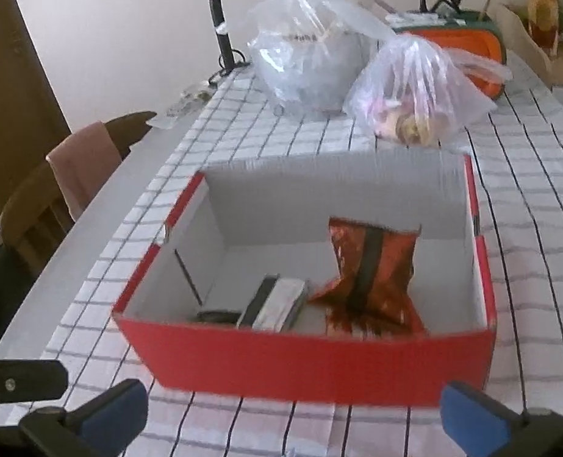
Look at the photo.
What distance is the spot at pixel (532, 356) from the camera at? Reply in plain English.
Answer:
It's roughly 32.5 cm from the lens.
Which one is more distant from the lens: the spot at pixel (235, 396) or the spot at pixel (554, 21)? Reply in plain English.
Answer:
The more distant is the spot at pixel (554, 21).
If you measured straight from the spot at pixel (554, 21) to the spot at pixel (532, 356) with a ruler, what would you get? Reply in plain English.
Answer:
72.3 cm or so.
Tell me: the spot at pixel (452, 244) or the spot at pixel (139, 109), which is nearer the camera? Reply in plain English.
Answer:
That would be the spot at pixel (452, 244).
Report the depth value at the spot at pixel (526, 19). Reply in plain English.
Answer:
Depth: 78.5 cm.
